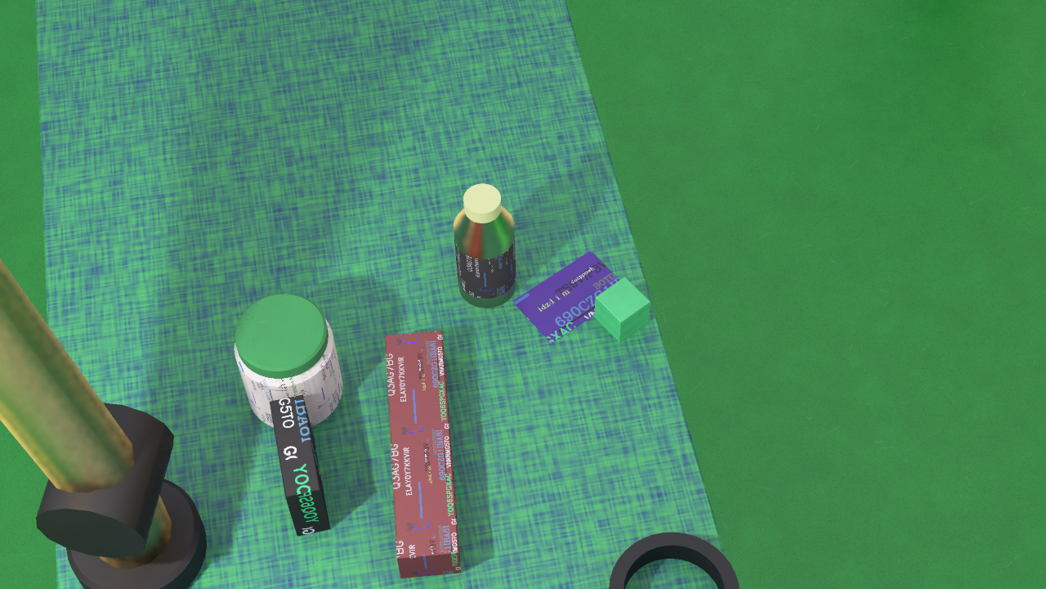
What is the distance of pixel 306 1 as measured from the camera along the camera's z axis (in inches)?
62.72

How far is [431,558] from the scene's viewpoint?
1227 mm

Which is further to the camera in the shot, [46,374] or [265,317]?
[265,317]

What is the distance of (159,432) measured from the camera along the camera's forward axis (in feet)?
3.834

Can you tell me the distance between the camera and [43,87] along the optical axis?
5.039ft

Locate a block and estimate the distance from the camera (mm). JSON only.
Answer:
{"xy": [622, 309], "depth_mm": 1348}

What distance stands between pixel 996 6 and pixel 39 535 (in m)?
1.587

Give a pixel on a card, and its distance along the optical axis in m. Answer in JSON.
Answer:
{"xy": [566, 296], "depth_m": 1.394}

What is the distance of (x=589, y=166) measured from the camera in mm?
1473

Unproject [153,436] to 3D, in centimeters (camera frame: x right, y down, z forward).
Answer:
(-26.4, 10.1, 116.3)

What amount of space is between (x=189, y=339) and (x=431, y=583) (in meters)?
0.309

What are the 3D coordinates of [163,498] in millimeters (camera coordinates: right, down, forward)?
(-277, 157, 1255)

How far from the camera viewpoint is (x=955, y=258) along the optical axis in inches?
87.79

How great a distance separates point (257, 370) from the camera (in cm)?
125.6

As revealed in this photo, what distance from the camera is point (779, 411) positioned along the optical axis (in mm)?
2101

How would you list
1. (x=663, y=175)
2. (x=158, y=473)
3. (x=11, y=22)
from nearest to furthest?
1. (x=158, y=473)
2. (x=663, y=175)
3. (x=11, y=22)

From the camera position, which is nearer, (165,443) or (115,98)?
(165,443)

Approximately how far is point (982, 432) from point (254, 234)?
107.0cm

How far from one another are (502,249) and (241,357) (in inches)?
9.02
